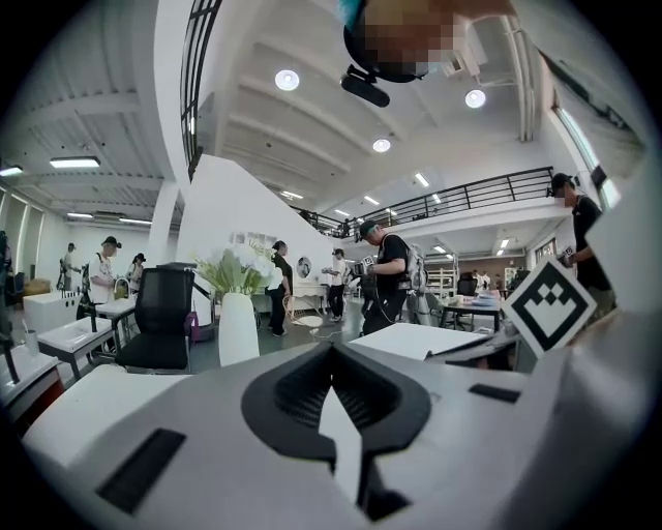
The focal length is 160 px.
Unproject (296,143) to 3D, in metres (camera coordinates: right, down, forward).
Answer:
(-1.413, -5.103, 5.507)

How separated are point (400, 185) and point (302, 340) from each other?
8.245m

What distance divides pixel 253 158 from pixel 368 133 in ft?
17.398

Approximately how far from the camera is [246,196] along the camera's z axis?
135.59 inches

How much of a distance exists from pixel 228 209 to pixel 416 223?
17.801 ft

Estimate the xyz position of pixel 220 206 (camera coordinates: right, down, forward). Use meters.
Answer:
(-2.533, -1.354, 3.069)

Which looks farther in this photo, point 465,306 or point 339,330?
point 339,330

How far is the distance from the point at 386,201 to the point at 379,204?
0.631 meters

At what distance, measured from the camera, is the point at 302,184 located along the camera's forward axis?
8545 mm

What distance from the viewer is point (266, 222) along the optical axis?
12.290 feet

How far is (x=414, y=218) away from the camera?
5669 mm

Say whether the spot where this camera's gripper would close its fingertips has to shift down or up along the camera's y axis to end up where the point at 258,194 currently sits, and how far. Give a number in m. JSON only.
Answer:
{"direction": "up", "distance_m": 1.883}

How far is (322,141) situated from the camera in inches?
225.86

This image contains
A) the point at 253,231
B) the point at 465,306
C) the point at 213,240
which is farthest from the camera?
the point at 253,231

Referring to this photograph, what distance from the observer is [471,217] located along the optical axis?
334.8cm

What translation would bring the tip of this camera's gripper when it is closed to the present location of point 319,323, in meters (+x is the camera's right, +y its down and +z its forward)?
(-0.135, 0.627, 1.626)

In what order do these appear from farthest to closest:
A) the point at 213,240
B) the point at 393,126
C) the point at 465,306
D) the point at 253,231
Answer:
the point at 393,126 > the point at 253,231 > the point at 213,240 > the point at 465,306

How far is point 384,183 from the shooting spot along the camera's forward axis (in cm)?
636.9

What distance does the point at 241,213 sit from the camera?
3359mm

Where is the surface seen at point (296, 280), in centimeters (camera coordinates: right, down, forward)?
(-92.5, 42.0, 421.1)

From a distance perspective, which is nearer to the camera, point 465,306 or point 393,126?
point 465,306

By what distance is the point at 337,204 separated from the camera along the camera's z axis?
884.3 centimetres

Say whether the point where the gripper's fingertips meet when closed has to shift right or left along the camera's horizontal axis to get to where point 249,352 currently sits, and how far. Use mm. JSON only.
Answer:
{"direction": "left", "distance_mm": 154}

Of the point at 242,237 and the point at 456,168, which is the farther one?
the point at 456,168

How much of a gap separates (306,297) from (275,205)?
8.783ft

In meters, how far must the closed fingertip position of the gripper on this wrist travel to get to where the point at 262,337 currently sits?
2.779

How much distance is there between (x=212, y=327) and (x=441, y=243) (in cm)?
769.3
